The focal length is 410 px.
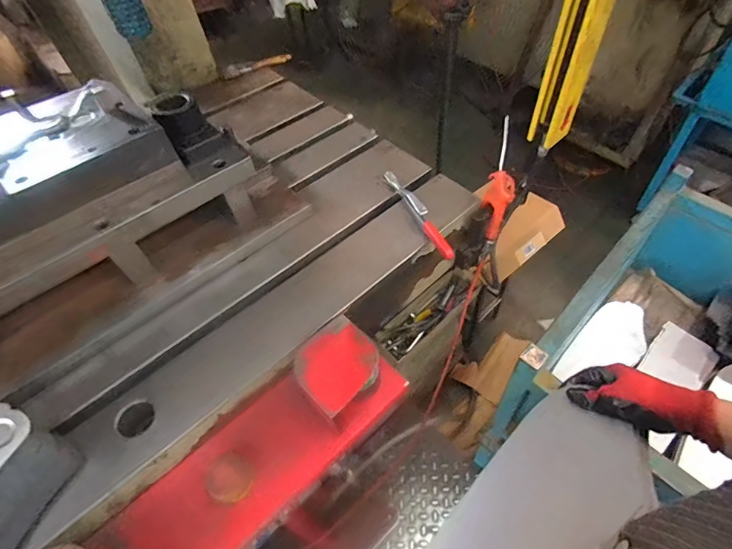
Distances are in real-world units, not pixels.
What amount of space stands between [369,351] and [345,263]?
0.566ft

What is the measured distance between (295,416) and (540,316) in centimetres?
148.6

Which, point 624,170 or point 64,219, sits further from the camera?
point 624,170

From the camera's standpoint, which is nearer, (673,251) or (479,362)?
(673,251)

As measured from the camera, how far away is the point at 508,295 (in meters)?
1.836

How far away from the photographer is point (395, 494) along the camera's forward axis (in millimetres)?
1251

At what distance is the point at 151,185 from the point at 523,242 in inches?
44.76

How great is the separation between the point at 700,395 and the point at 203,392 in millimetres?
657

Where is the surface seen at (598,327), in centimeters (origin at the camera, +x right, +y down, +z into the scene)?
(59.4, 13.6, 99.1)

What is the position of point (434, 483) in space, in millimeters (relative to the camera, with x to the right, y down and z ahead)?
(218, 656, 1276)

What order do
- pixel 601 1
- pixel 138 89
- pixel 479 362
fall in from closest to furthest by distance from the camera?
pixel 601 1, pixel 138 89, pixel 479 362

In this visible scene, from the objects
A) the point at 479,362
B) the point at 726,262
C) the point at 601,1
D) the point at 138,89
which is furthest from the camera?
the point at 479,362

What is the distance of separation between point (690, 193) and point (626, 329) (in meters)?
0.377

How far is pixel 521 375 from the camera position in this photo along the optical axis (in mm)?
727

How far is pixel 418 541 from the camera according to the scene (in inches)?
46.24

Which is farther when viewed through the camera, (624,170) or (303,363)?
(624,170)

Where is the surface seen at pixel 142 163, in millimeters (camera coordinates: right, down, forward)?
(-335, -168, 666)

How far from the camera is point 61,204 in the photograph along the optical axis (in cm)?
62.1

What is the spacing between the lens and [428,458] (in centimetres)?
132.9

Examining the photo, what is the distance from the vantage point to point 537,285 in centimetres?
181.8

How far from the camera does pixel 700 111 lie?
172.1 centimetres

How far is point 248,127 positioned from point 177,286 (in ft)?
1.661

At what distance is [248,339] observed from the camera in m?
0.698
